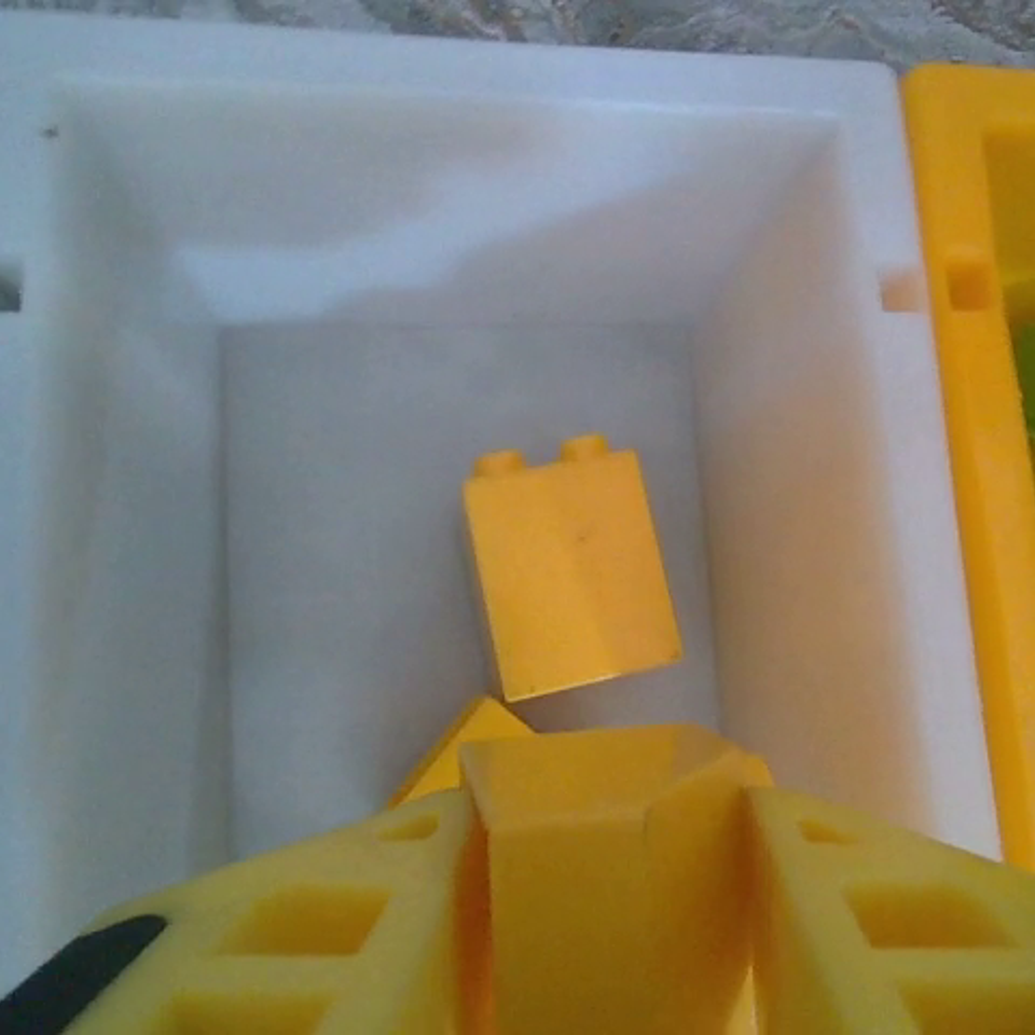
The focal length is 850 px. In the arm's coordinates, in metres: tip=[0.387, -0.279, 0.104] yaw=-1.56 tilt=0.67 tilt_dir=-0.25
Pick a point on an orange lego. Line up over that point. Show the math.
Orange lego: pixel (596, 863)
Spot straight below the gripper: (617, 837)
Error right in the image ≈ -0.006 m
Error up in the image ≈ 0.002 m
Image right, in the arm's axes = (cos(yaw), sin(yaw)) = (cos(-1.56), sin(-1.56)) = (0.011, -1.000)
Image up, in the arm's axes = (-sin(yaw), cos(yaw)) = (1.000, 0.011)
Move = error right · image right + error up · image up = -0.006 · (0.011, -1.000) + 0.002 · (1.000, 0.011) = (0.002, 0.006) m
New position = tip + move = (0.387, -0.279) + (0.002, 0.006) = (0.389, -0.273) m
Length of the move = √(0.002² + 0.006²) = 0.006 m
Lined up to begin with (within 0.02 m)? 0.006 < 0.02, so yes
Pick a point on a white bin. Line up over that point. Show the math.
White bin: pixel (833, 432)
Spot straight below the gripper: (617, 837)
Error right in the image ≈ 0.036 m
Error up in the image ≈ 0.053 m
Image right, in the arm's axes = (cos(yaw), sin(yaw)) = (cos(-1.56), sin(-1.56)) = (0.011, -1.000)
Image up, in the arm's axes = (-sin(yaw), cos(yaw)) = (1.000, 0.011)
Move = error right · image right + error up · image up = 0.036 · (0.011, -1.000) + 0.053 · (1.000, 0.011) = (0.053, -0.035) m
New position = tip + move = (0.387, -0.279) + (0.053, -0.035) = (0.440, -0.314) m
Length of the move = √(0.053² + (-0.035)²) = 0.064 m
Lined up to begin with (within 0.02 m)? 0.064 ≥ 0.02, so no
